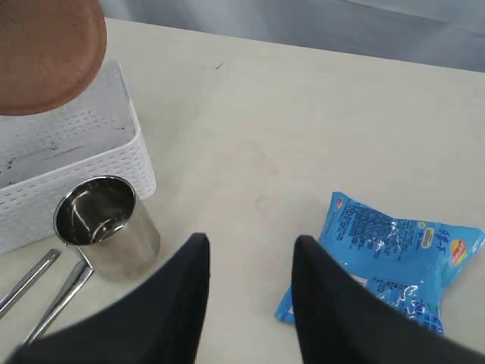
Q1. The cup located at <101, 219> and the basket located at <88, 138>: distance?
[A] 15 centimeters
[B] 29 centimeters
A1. A

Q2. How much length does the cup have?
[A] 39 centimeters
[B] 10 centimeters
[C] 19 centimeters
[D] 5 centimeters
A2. B

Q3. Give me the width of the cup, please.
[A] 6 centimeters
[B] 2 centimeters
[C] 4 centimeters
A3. A

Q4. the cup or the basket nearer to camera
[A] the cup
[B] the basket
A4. A

